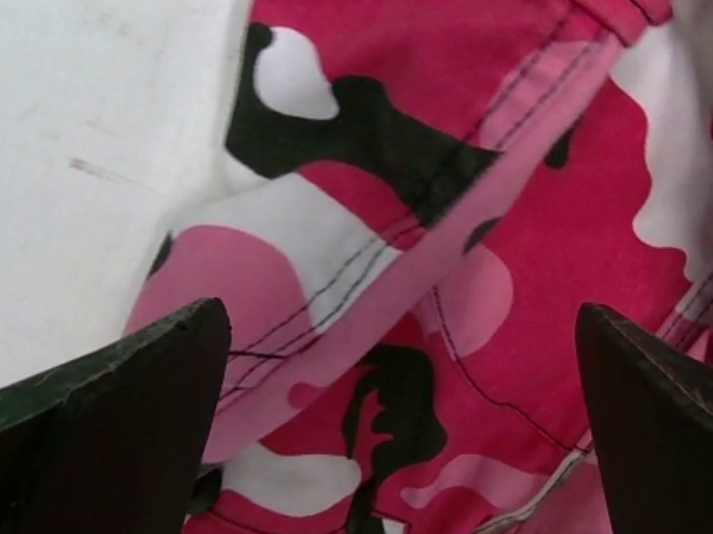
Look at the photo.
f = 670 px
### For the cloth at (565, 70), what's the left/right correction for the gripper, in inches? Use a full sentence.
The off-center distance of the cloth at (565, 70) from the gripper centerline is 1.4 inches right.

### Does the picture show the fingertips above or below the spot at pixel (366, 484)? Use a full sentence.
In the picture, the fingertips are above the spot at pixel (366, 484).

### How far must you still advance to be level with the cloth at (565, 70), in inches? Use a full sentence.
The forward offset of the cloth at (565, 70) from the gripper's fingertips along the tool axis is 1.4 inches.

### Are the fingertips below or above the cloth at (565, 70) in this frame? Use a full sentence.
In the frame, the fingertips are below the cloth at (565, 70).

